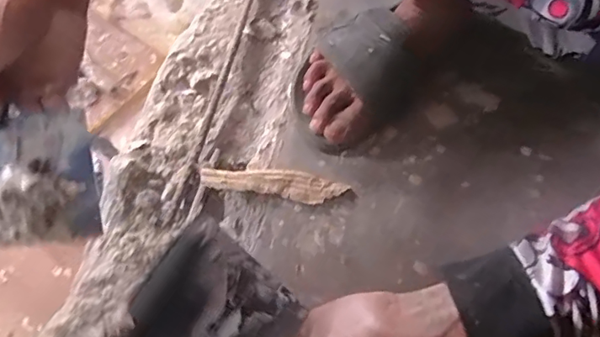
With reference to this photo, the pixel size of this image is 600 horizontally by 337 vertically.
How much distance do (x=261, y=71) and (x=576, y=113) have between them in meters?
0.36

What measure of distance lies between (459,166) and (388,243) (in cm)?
11.7

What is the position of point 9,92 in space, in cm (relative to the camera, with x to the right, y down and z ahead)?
(-22.0, -5.8, 37.1)

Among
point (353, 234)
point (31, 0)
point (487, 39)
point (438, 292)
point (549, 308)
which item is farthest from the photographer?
point (487, 39)

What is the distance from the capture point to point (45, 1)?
370 mm

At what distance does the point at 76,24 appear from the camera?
39.2 centimetres

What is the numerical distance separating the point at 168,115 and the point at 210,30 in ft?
0.43

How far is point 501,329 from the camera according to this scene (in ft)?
0.98

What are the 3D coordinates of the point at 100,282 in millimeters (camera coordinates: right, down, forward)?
(-189, 108, 473)

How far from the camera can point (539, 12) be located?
337 mm

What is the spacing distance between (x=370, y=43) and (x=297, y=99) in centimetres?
9.7

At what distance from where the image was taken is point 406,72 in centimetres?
56.0

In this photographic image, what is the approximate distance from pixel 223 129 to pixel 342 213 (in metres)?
0.16

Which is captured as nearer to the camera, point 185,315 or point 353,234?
point 185,315

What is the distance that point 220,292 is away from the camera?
0.32 m

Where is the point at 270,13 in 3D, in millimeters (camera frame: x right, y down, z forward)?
(-38, -197, 630)

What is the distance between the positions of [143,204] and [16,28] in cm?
21.3

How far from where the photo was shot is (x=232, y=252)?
33.1 centimetres

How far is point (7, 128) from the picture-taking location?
373 millimetres

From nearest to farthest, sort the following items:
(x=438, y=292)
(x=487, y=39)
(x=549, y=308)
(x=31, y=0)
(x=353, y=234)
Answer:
(x=549, y=308) < (x=438, y=292) < (x=31, y=0) < (x=353, y=234) < (x=487, y=39)

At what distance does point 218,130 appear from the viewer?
1.803 feet

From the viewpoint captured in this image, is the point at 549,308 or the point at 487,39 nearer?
the point at 549,308
